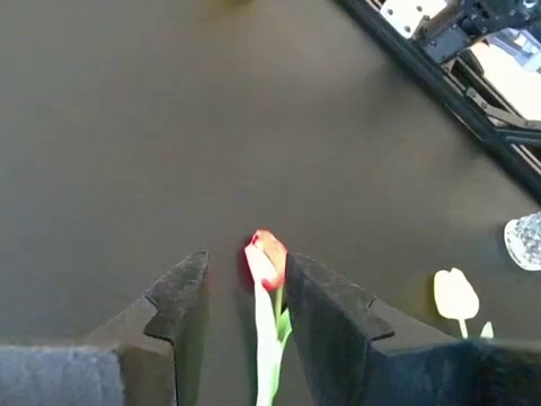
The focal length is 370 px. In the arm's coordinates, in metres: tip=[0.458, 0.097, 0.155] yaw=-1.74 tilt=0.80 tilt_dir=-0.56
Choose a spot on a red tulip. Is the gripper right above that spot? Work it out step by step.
Red tulip: pixel (266, 259)
Going straight down, the gripper lands at: (149, 314)
Offset right in the image ≈ 0.080 m
Offset up in the image ≈ 0.040 m
Image right, in the arm's axes = (cos(yaw), sin(yaw)) = (cos(-1.74), sin(-1.74)) = (-0.168, -0.986)
Image up, in the arm's axes = (-sin(yaw), cos(yaw)) = (0.986, -0.168)
Move = offset right · image right + offset up · image up = 0.080 · (-0.168, -0.986) + 0.040 · (0.986, -0.168) = (0.026, -0.086) m
New position = tip + move = (0.458, 0.097) + (0.026, -0.086) = (0.484, 0.011) m
Distance to move = √(0.026² + (-0.086)²) = 0.090 m
Lined up (within 0.02 m)? 0.090 ≥ 0.02, so no
